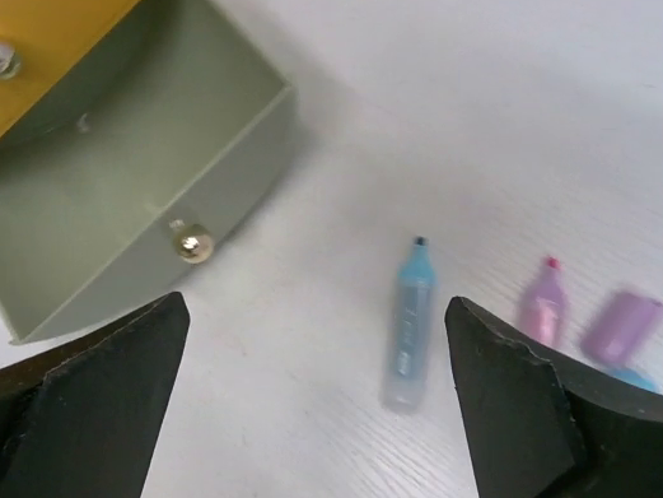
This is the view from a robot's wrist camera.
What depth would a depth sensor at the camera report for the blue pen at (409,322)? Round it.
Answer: About 30 cm.
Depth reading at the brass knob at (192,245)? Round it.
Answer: About 30 cm.
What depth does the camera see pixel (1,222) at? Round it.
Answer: About 33 cm.
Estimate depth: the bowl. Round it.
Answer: I don't see the bowl anywhere in the frame.
